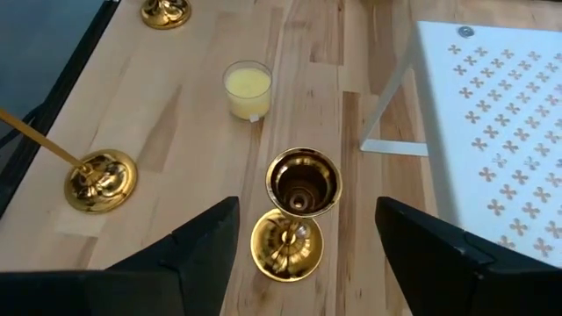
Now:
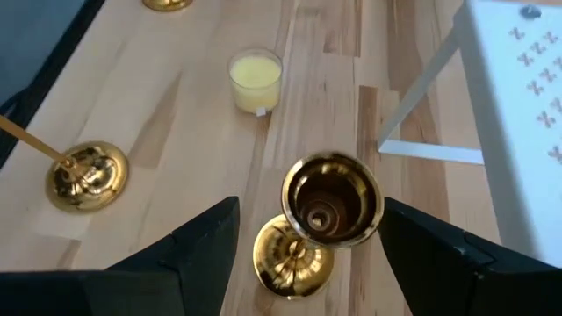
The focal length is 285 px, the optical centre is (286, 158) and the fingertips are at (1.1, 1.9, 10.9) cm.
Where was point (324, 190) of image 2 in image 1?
[301, 179]
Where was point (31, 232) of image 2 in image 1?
[52, 231]
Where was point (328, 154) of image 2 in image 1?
[301, 148]
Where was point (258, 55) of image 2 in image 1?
[250, 68]
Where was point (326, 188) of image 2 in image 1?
[302, 177]
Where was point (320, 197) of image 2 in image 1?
[298, 184]
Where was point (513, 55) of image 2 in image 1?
[450, 67]
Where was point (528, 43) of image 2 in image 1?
[462, 56]
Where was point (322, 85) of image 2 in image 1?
[309, 92]
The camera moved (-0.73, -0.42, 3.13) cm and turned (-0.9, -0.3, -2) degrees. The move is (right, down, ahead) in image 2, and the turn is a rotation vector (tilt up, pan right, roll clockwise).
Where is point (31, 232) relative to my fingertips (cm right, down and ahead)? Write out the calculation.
In image 1: (52, 231)
Lens distortion: small
Without the rotation = (52, 231) rotated by (0.9, 0.3, 2) degrees = (53, 218)
Shift in x = 53 − 31 = 22 px
Pixels from centre = 53 − 286 = -233 px
Depth = (focal length × move right − pixels from centre × move ahead) / shift = (285 × (-0.73) − (-233) × 3.13) / 22 = (-208.05 − (-729.29)) / 22 = 521.24 / 22 = 23.7 cm
Right of the camera ≈ -21.5 cm
Down from the camera ≈ 6.2 cm
From the fingertips = (right, down, depth) − fingertips = (-21.5, 6.2, 23.7) − (1.1, 1.9, 10.9) = (-22.6, 4.3, 12.8) cm
If I closed now, would that point be between the fingertips? no
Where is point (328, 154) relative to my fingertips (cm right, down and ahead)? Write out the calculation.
In image 1: (301, 148)
Lens distortion: small
Without the rotation = (301, 148) rotated by (0.9, 0.3, 2) degrees = (303, 144)
Shift in x = 303 − 328 = -25 px
Pixels from centre = 303 − 286 = 17 px
Depth = (focal length × move right − pixels from centre × move ahead) / shift = (285 × (-0.73) − 17 × 3.13) / (-25) = (-208.05 − 53.21) / (-25) = -261.26 / (-25) = 10.5 cm
Right of the camera = (x − centre x) × depth / focal length = (328 − 286) × 10.5 / 285 = 1.5 cm
Down from the camera = (y − centre y) × depth / focal length = (154 − 158) × 10.5 / 285 = -0.1 cm
From the fingertips = (right, down, depth) − fingertips = (1.5, -0.1, 10.5) − (1.1, 1.9, 10.9) = (0.4, -2.0, -0.4) cm
If I closed now, would that point be between the fingertips? no
